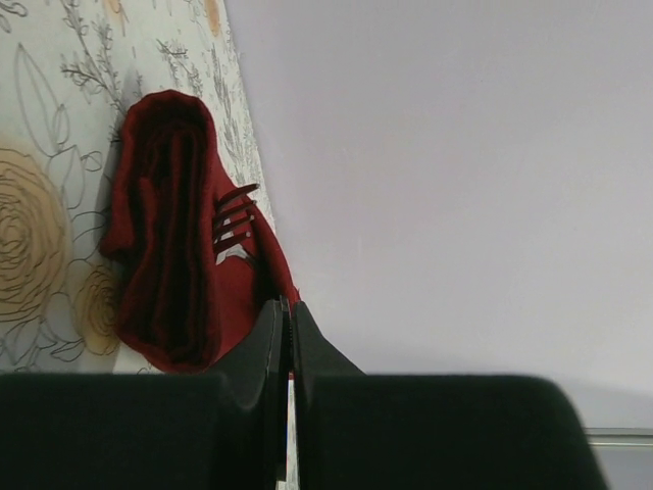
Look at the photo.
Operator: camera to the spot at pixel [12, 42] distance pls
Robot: around 9.4cm
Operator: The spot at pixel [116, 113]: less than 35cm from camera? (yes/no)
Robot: yes
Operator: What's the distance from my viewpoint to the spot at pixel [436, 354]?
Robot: around 66.6cm
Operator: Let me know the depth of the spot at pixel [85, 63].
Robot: around 12.2cm
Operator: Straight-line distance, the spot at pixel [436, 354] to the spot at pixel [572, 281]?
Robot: around 22.6cm
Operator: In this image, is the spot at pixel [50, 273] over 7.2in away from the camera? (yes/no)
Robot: no
